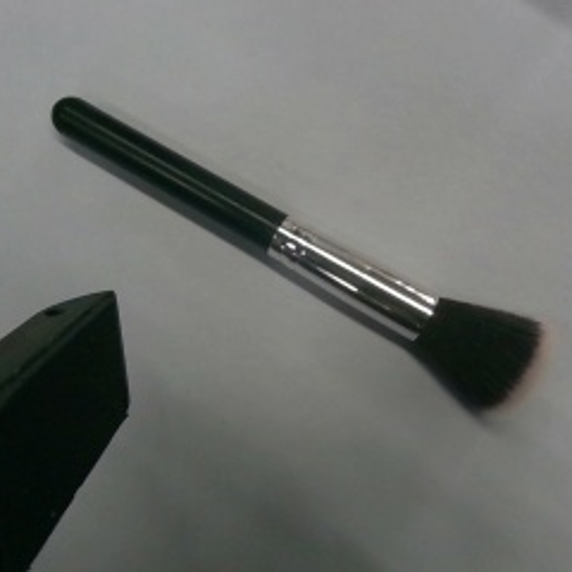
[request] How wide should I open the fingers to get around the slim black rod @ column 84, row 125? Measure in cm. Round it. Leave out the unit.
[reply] 1
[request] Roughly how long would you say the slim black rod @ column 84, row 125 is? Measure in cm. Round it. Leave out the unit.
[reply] 7
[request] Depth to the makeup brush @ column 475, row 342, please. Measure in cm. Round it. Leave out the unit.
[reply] 13
